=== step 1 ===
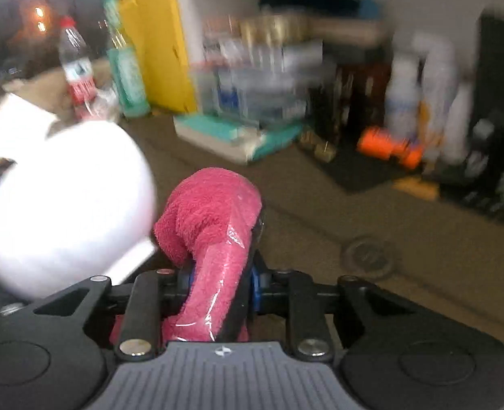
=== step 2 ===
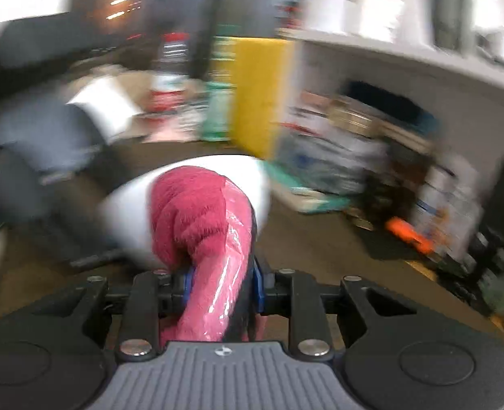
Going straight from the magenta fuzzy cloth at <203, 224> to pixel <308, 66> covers 16.9 in.
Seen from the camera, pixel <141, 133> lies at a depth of 23.3 in.
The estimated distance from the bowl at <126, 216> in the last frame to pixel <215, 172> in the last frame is 3.0 in.
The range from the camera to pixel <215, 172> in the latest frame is 5.9 in.
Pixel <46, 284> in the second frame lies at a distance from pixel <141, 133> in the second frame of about 17.6 in.
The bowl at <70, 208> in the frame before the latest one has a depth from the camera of 4.9 in.
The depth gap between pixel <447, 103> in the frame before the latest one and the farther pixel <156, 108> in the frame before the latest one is 10.1 in.
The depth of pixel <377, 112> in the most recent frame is 17.6 in.
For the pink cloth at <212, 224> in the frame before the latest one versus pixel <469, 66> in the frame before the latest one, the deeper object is pixel <469, 66> in the frame before the latest one.
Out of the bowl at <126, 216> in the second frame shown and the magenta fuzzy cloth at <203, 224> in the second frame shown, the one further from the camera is the bowl.
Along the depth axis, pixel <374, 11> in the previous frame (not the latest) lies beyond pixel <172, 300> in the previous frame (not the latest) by 8.2 in.
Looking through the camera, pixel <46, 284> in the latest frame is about 8.0 in away.
